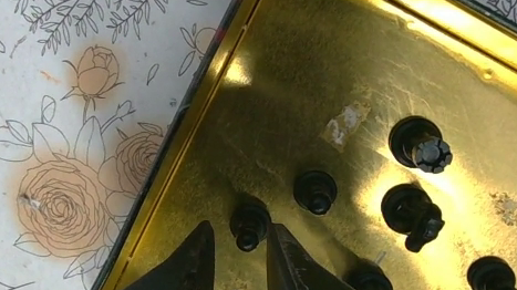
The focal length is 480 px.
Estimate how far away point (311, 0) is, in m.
0.163
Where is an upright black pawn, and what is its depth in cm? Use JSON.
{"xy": [248, 223], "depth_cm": 17.9}
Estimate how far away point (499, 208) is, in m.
0.174
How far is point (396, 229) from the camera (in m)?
0.172
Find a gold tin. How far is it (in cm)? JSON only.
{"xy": [434, 37], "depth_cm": 16.2}
